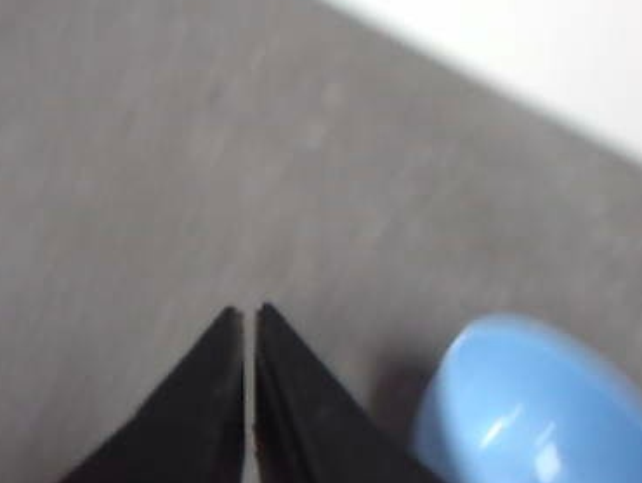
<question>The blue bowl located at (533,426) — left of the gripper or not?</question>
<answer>no</answer>
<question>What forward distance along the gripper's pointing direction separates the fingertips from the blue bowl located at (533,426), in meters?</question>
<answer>0.189</answer>
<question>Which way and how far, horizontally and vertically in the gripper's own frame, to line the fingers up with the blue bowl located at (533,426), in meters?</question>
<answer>right: 0.128, down: 0.179</answer>
